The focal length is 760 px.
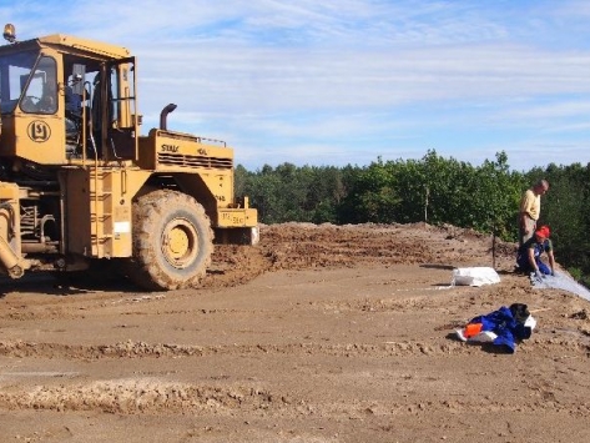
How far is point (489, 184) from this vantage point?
31921mm

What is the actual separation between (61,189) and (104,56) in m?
1.85

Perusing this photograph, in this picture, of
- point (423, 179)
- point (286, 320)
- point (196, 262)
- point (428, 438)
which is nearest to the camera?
point (428, 438)

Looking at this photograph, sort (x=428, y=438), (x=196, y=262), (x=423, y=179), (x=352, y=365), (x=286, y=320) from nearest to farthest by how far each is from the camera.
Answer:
(x=428, y=438), (x=352, y=365), (x=286, y=320), (x=196, y=262), (x=423, y=179)

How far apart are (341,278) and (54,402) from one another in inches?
265

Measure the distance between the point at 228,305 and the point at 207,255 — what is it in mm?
1831

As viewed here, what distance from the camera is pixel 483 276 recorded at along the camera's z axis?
1066cm

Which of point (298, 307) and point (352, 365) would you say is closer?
point (352, 365)

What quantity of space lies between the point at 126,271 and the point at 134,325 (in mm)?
2538

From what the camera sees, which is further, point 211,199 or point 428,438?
point 211,199

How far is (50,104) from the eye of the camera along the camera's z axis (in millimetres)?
9613

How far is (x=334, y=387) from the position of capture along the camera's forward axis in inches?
241

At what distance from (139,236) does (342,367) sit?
14.9 ft

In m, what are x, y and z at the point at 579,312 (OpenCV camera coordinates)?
(3.29, 1.05, 8.70)

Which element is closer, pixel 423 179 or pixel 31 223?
pixel 31 223

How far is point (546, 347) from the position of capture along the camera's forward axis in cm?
726

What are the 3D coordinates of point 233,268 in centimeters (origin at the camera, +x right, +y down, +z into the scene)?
(-105, 81, 1310)

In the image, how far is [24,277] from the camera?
12048mm

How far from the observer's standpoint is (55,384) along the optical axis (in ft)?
19.7

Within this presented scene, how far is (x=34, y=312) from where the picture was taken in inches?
356

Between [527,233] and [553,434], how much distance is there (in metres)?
6.58

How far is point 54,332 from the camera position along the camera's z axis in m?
7.92

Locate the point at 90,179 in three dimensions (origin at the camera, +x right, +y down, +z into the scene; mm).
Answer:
(-2608, -541, 9787)
